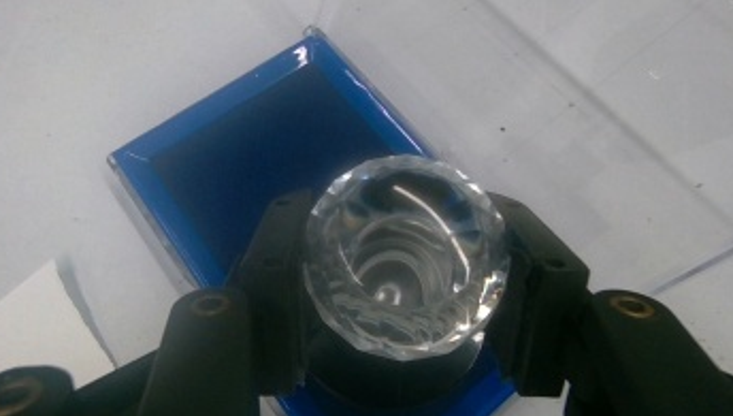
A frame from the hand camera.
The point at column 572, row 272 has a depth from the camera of 75 mm.
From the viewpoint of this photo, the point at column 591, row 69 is 189 mm away.
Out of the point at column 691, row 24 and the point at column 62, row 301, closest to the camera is the point at column 62, row 301.
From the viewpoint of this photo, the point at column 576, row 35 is 195 mm away.
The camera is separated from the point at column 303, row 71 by 164 mm.
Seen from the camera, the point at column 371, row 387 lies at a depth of 92 mm.
